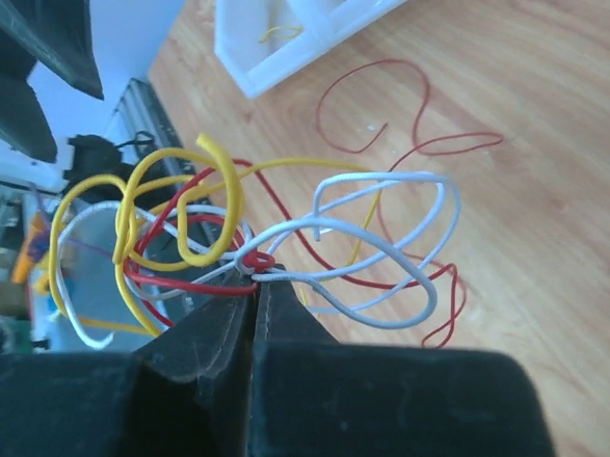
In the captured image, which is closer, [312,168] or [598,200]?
[598,200]

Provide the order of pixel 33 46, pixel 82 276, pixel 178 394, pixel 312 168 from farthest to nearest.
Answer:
pixel 82 276 > pixel 312 168 > pixel 33 46 > pixel 178 394

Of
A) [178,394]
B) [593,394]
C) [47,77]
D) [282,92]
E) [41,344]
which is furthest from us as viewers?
[41,344]

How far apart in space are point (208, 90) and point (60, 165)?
0.761 ft

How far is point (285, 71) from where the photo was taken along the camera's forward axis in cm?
48.1

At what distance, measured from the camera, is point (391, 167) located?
0.40 metres

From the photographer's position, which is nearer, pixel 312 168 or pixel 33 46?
pixel 33 46

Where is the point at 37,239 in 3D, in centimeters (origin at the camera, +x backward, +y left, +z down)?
(-93.2, 58.6, 2.4)

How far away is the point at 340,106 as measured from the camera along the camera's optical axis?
1.501 ft

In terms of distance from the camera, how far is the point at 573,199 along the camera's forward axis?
30.1cm

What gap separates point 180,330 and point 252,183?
45.5 cm

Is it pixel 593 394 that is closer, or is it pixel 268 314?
pixel 268 314

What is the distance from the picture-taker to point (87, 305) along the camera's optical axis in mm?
803

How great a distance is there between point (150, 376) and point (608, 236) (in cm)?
31.5

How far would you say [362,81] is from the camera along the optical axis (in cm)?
44.3

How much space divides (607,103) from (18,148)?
341 millimetres

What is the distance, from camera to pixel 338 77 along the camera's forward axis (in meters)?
0.47

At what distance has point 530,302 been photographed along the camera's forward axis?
0.31 m

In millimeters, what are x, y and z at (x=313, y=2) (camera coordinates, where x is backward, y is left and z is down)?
(-417, -7, -214)

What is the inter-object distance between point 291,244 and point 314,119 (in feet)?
0.45

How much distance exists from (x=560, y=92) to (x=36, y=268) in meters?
1.09

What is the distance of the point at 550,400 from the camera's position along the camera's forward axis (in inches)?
11.44

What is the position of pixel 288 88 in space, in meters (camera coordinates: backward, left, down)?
(-0.518, 0.020, -0.164)
